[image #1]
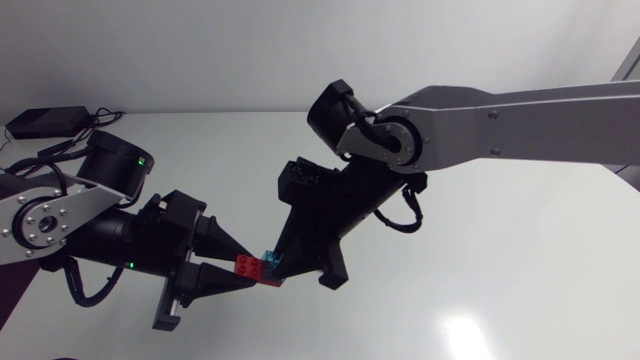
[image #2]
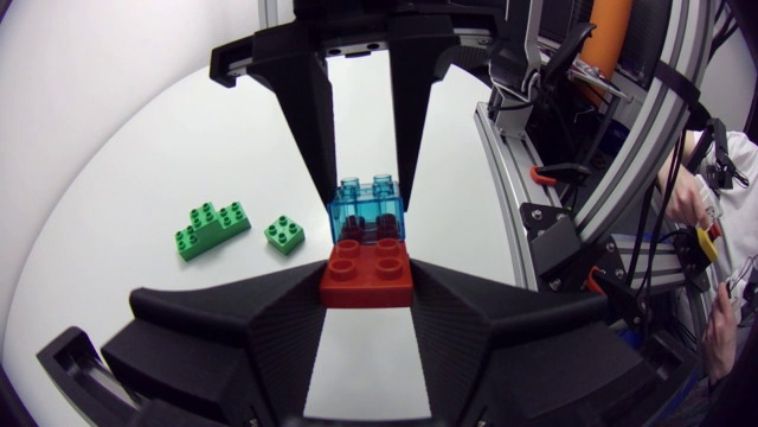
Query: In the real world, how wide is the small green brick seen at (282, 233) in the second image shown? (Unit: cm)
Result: From the image, the width of the small green brick seen at (282, 233) in the second image shown is estimated at 3.7 centimetres.
